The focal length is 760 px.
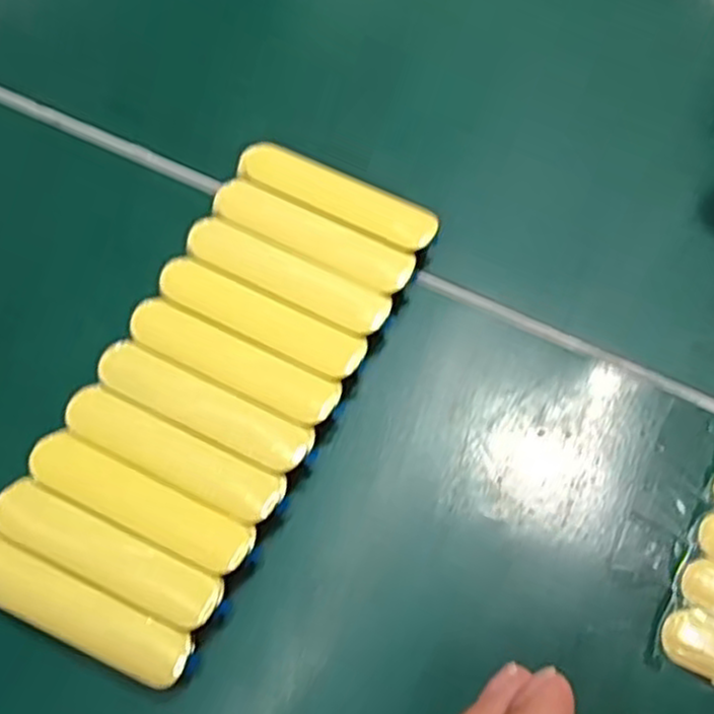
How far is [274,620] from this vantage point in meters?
0.194

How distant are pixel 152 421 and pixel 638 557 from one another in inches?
5.38

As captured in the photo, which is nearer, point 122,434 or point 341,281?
point 122,434

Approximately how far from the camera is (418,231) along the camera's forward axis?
0.234 m

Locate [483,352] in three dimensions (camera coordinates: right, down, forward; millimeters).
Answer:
(38, 0, 230)

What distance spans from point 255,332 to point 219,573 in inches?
2.73

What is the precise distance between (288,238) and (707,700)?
0.171 meters

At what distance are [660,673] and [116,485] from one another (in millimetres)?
150

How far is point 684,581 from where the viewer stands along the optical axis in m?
0.195

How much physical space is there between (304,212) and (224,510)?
0.308ft

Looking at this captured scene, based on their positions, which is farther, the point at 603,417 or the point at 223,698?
the point at 603,417

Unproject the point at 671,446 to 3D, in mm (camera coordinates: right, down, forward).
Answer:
(90, 26, 214)

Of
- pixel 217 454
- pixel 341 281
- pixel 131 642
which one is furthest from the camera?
pixel 341 281

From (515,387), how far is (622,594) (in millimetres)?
66

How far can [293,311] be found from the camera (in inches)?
8.78

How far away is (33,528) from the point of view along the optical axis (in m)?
0.193

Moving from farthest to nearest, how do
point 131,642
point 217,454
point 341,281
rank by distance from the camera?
point 341,281, point 217,454, point 131,642

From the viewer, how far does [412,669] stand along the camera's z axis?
7.42 inches

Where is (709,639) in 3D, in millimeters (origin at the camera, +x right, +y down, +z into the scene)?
(91, 73, 186)

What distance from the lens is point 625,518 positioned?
0.205 metres

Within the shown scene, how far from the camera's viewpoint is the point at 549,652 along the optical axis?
0.622 feet

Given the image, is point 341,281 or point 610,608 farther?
point 341,281

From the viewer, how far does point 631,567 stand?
0.198 metres
